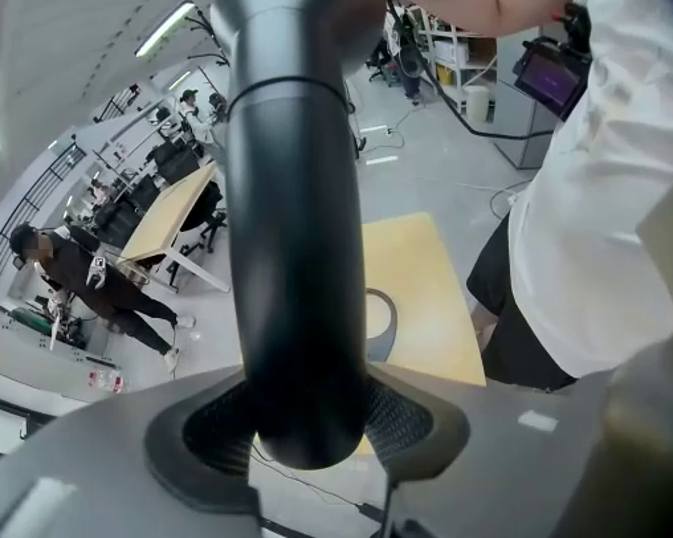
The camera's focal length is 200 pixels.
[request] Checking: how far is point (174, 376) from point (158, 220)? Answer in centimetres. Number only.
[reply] 145
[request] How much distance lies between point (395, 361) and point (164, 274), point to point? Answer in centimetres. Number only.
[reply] 286
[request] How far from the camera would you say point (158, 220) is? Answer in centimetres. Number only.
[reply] 125
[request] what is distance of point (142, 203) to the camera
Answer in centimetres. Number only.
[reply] 223
